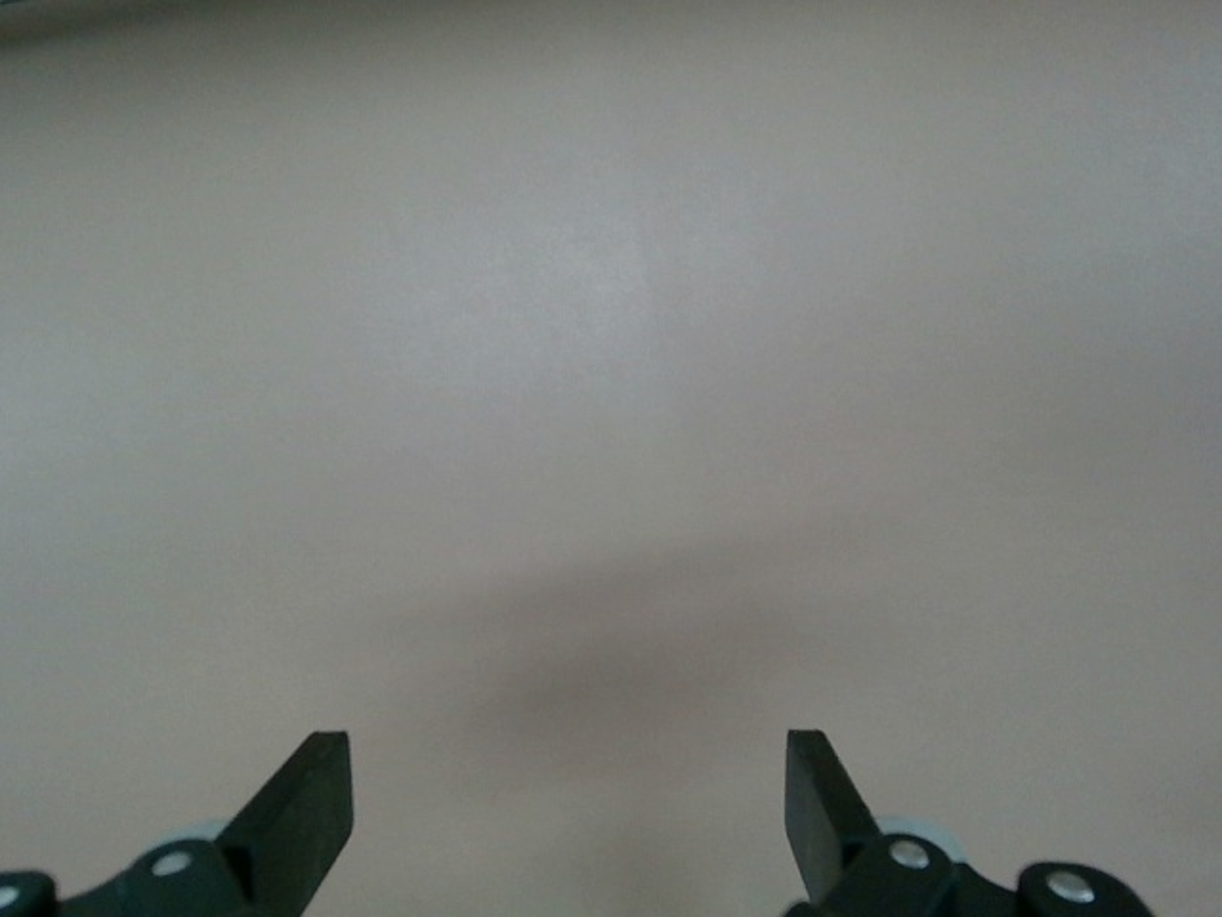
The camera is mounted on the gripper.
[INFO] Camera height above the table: 0.599 m.
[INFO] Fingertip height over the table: 0.442 m.
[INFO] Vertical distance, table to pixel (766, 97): 0.000 m.
